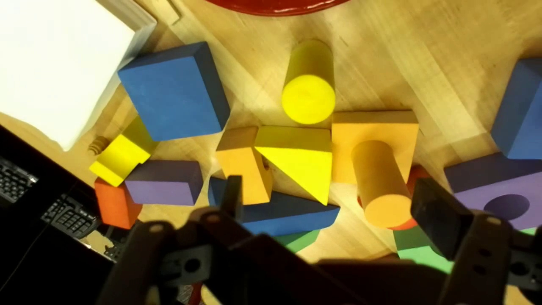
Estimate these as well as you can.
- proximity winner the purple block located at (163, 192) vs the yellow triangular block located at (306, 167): The yellow triangular block.
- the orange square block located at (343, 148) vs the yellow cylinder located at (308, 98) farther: The orange square block.
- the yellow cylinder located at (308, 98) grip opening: 3.4 cm.
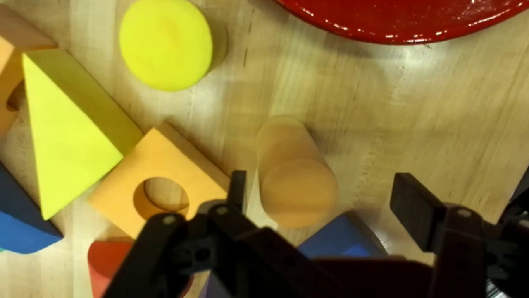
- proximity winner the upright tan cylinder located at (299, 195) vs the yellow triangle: The upright tan cylinder.
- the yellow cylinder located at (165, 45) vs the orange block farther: The orange block.
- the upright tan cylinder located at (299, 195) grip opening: 3.5 cm.
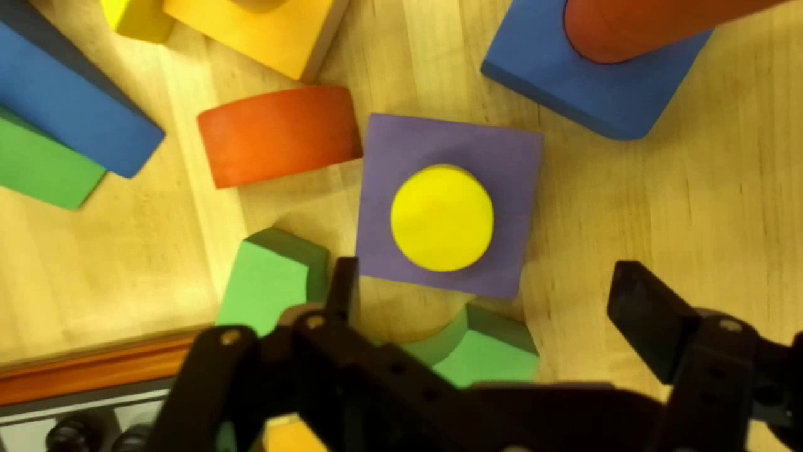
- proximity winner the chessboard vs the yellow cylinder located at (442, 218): The yellow cylinder.
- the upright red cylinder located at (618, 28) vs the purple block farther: The purple block.
